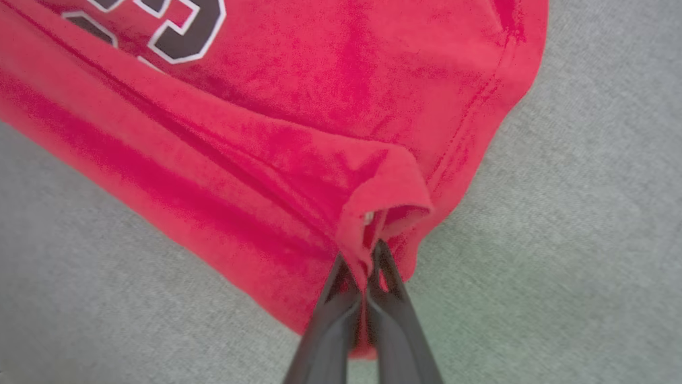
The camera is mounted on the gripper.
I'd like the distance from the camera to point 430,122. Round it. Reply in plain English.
Point 430,122 sits 0.14m from the camera.

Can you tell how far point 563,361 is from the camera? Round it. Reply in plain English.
The estimated depth of point 563,361 from the camera is 0.14m.

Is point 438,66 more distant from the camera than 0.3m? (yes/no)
No.

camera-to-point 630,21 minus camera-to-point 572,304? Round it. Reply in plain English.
The range offset of point 630,21 beyond point 572,304 is 0.02m.

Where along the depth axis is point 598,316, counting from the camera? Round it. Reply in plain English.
The z-distance from the camera to point 598,316 is 0.14m.

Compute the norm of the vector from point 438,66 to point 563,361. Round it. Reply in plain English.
Straight-line distance, point 438,66 to point 563,361: 0.14m.

